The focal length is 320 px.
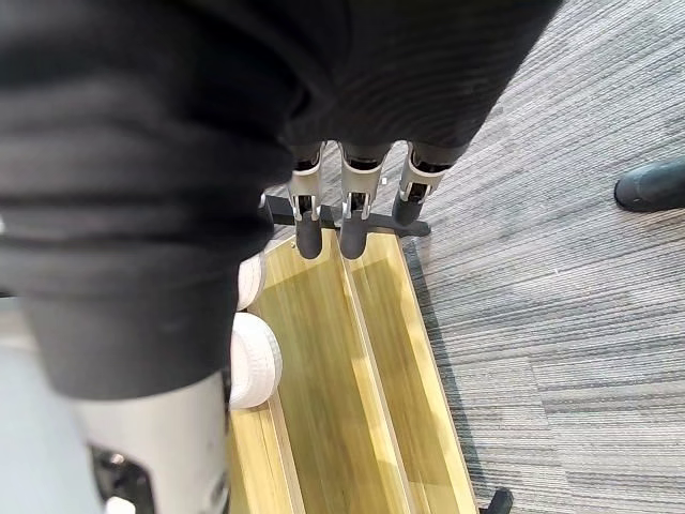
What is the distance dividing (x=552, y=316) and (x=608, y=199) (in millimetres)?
195

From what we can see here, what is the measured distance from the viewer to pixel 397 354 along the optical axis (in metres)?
0.607

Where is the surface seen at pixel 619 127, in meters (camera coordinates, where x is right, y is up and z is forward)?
(0.414, 0.204, 0.463)

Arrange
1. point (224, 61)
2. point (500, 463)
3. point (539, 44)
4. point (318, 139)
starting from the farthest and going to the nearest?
point (500, 463)
point (539, 44)
point (318, 139)
point (224, 61)

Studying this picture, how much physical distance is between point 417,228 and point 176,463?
61.9 centimetres

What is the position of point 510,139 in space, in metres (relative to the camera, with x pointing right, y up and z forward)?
(0.304, 0.222, 0.558)

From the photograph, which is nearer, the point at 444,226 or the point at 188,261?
the point at 188,261

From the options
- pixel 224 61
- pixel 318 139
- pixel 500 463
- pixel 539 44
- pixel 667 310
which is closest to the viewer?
pixel 224 61

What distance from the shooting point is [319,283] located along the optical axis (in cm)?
48.6

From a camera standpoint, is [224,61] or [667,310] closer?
[224,61]

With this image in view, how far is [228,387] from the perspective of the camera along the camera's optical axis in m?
0.070

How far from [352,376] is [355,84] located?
443 millimetres

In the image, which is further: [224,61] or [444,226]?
[444,226]

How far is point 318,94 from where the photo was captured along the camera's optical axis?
63 millimetres

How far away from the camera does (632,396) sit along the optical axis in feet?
1.545

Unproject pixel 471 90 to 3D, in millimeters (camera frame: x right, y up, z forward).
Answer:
(29, 37, 67)

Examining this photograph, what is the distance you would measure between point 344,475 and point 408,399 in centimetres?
19.5

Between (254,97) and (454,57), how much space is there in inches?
1.44

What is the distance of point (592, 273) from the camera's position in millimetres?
495

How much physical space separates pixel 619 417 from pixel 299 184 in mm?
621

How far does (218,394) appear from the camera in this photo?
0.212ft

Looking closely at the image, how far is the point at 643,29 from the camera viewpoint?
1.425 ft

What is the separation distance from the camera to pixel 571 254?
1.679 feet
